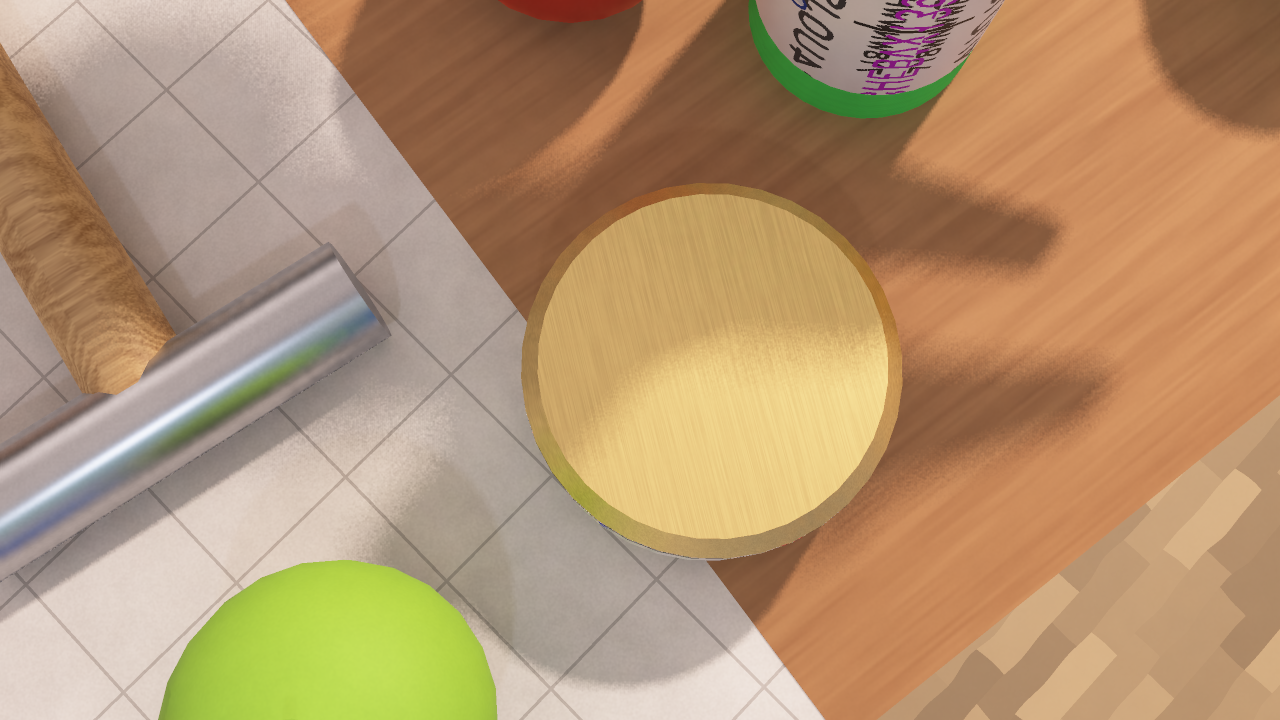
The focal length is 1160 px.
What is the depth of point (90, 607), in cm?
27.9
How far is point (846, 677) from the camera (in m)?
0.28
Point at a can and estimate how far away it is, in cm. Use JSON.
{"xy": [711, 371], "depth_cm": 25.5}
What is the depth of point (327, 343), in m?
0.27
